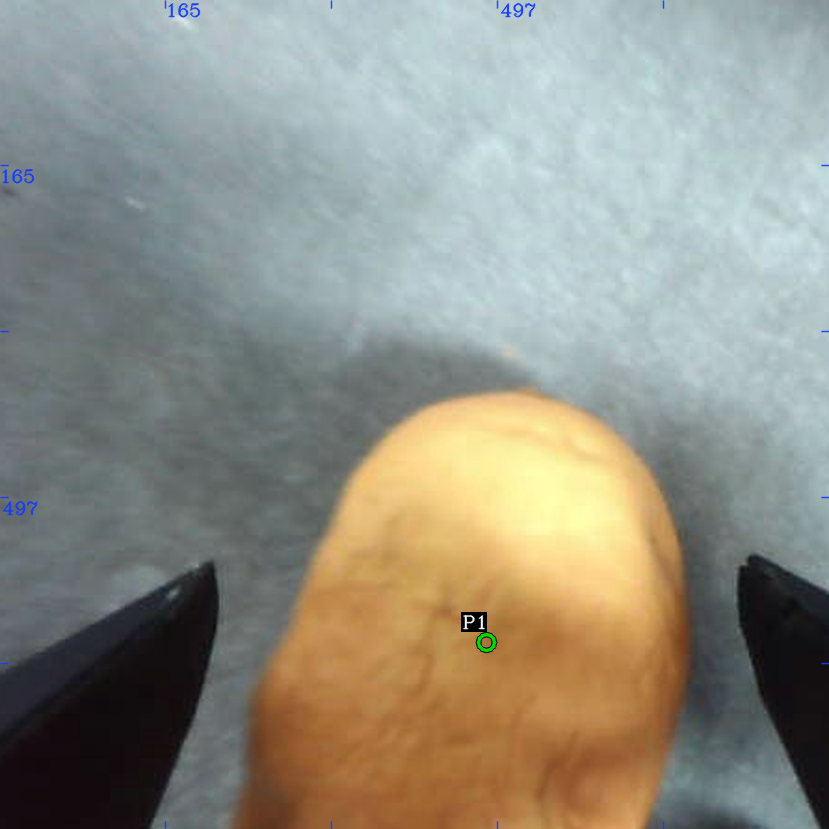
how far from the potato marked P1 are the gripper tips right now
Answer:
Approximately 0.02 m.
